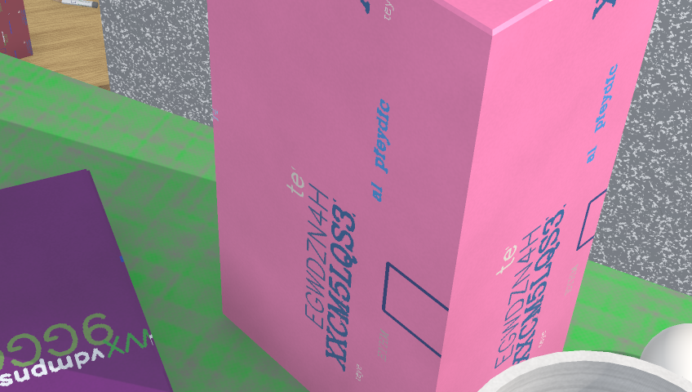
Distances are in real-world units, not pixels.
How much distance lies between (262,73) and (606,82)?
87 mm

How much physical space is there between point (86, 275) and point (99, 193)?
0.217 feet

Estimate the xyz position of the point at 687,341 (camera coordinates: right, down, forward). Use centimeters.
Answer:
(10.4, 4.4, 35.3)

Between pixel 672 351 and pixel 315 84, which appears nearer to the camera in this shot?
pixel 315 84

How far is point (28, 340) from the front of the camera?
13.92 inches

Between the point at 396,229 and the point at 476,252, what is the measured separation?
0.021 m

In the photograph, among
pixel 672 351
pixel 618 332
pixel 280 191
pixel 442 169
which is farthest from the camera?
pixel 618 332

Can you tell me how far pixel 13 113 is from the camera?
1.520 ft

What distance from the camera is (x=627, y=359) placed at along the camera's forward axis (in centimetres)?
27.2

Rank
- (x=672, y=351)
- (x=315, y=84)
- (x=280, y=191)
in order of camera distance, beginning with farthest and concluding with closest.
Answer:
(x=672, y=351), (x=280, y=191), (x=315, y=84)

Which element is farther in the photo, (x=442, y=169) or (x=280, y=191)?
(x=280, y=191)

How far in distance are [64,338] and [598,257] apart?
1.003 ft

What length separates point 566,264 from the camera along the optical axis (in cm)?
33.3

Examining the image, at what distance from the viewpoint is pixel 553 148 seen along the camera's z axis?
0.282 meters

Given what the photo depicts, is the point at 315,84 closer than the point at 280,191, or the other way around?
the point at 315,84

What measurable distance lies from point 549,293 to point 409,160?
0.281 ft

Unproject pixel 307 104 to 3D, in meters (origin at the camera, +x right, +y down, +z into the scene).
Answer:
(-0.010, -0.023, 0.293)

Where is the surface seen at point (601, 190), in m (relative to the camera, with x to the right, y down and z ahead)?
(0.071, -0.001, 0.321)

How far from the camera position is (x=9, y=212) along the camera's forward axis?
391 millimetres

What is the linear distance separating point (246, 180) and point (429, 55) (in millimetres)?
103

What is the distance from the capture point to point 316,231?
320mm

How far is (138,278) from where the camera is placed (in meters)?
0.404

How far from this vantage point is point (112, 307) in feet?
1.194
